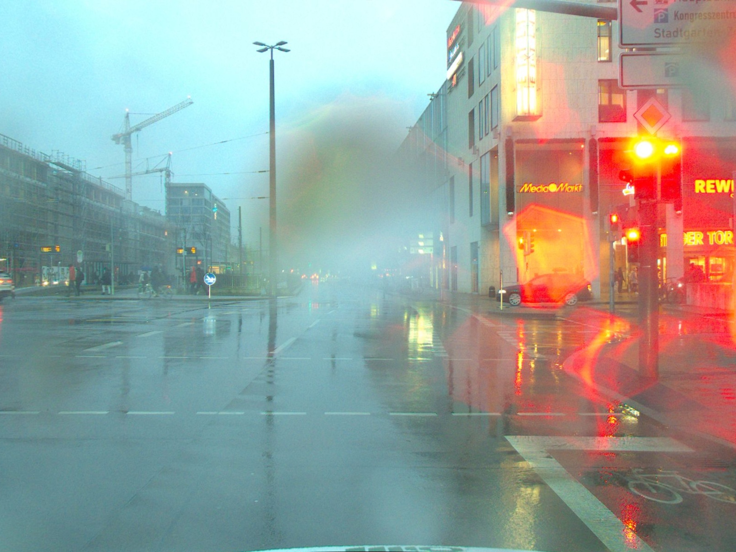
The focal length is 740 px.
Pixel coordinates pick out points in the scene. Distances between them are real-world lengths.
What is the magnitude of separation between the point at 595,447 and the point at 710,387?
4.27 metres

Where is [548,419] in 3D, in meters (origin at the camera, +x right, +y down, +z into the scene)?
(1.90, 1.43, 7.81)

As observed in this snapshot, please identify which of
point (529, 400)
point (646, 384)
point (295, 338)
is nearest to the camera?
point (529, 400)

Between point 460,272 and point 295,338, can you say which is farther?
point 460,272

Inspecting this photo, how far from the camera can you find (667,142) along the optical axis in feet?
150

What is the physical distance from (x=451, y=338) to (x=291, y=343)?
1651 inches

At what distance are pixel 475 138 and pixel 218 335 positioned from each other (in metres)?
23.7

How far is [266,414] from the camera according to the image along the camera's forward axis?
25.9ft

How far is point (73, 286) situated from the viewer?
43.6 m

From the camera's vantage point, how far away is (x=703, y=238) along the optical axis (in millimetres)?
51126

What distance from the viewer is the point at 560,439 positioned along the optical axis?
6.88m

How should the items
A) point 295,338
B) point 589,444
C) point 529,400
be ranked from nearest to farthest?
point 589,444 → point 529,400 → point 295,338

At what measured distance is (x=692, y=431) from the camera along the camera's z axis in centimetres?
725

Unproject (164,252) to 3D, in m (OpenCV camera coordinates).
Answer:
(-10.58, -1.14, 38.61)

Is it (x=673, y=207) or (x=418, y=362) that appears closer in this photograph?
(x=673, y=207)

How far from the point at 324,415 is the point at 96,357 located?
20.5 feet

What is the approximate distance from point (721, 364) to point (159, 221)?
31.7 m

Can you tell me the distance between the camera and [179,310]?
127 feet

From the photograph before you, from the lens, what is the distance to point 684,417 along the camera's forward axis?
7.91m

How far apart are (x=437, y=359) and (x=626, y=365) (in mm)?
45219

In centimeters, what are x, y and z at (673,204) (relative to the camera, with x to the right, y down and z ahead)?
(1860, -414, 4532)

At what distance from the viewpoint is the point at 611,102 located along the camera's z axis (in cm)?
1081

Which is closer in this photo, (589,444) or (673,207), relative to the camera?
(589,444)
